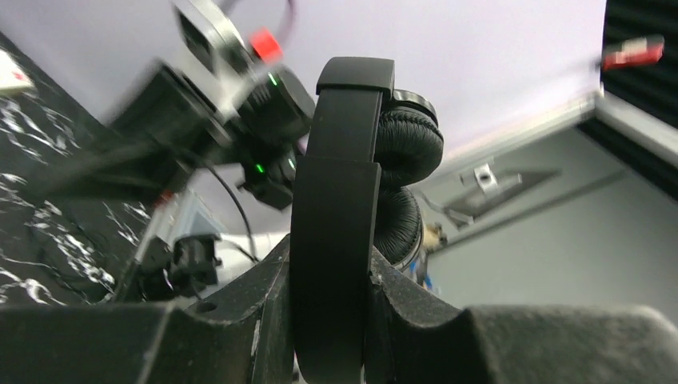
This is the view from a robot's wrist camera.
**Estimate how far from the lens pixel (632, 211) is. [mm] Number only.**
2576

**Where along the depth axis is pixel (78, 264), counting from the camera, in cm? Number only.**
49.1

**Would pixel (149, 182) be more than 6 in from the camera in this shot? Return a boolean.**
true

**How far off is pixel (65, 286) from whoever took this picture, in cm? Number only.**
46.1

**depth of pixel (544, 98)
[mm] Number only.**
764

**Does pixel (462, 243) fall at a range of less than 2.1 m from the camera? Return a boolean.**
false

